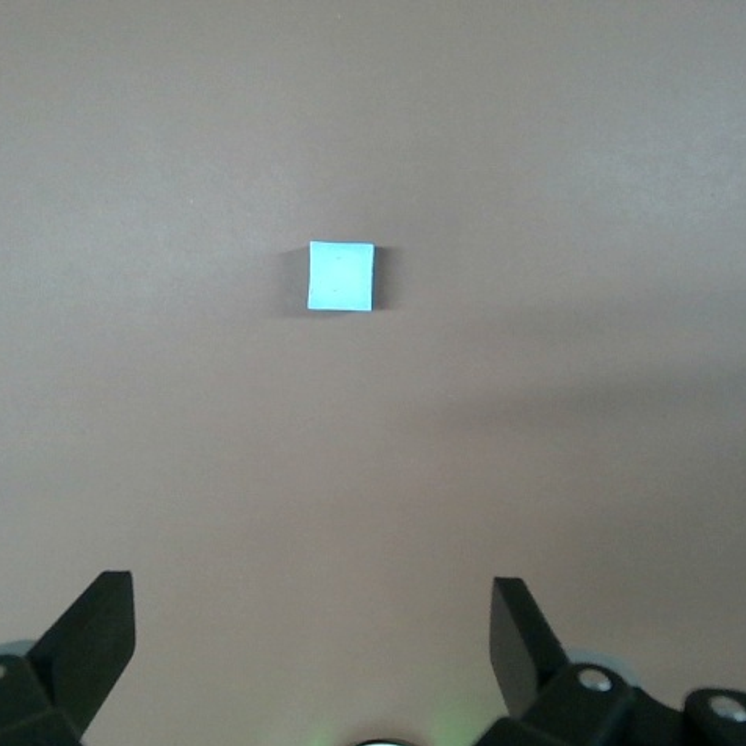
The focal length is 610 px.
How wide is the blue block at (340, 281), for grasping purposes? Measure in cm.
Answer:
~5.7 cm
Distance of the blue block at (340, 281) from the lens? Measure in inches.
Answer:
~21.9 in
